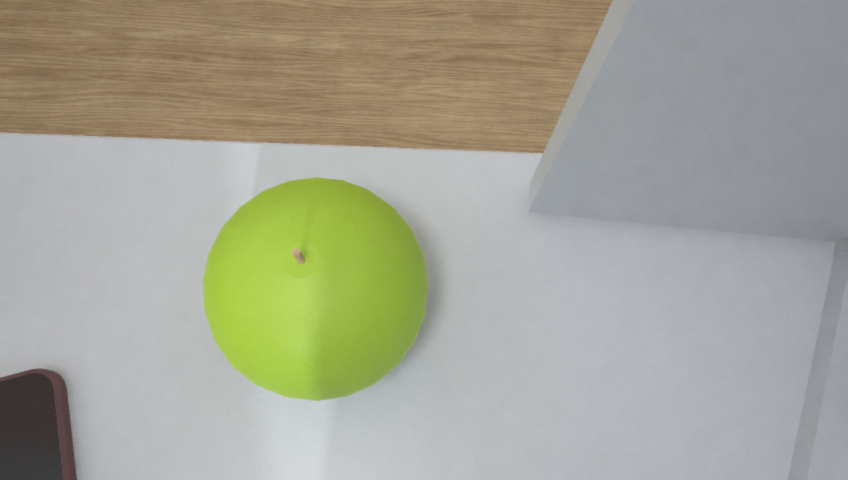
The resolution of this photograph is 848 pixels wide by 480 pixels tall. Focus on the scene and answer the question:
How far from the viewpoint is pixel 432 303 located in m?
0.277

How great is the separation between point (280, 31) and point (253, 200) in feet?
2.976

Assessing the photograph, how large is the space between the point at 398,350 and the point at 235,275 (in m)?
0.062

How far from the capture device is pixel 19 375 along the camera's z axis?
258 mm

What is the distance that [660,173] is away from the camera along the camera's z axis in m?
0.236

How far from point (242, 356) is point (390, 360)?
5.0 cm

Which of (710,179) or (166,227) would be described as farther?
(166,227)

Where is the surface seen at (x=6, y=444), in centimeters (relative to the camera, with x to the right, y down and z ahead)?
(-16.6, 8.1, 24.9)

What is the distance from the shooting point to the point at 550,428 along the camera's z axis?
262mm

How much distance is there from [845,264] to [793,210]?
0.147ft

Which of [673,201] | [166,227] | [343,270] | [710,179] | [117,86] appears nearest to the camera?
[343,270]

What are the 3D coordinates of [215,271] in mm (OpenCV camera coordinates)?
(-71, 11, 213)

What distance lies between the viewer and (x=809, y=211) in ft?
0.839

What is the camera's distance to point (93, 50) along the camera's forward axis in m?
1.032

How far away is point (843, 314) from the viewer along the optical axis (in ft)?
0.870

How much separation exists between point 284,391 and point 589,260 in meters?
0.147

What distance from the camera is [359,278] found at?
20.5 centimetres

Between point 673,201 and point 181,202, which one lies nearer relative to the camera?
point 673,201

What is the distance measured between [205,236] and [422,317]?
11.7cm

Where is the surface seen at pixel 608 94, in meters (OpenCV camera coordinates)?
(0.055, -0.044, 0.188)

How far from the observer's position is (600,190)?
256 mm

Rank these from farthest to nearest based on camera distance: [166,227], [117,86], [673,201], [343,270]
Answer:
1. [117,86]
2. [166,227]
3. [673,201]
4. [343,270]

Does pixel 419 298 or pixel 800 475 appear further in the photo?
pixel 800 475
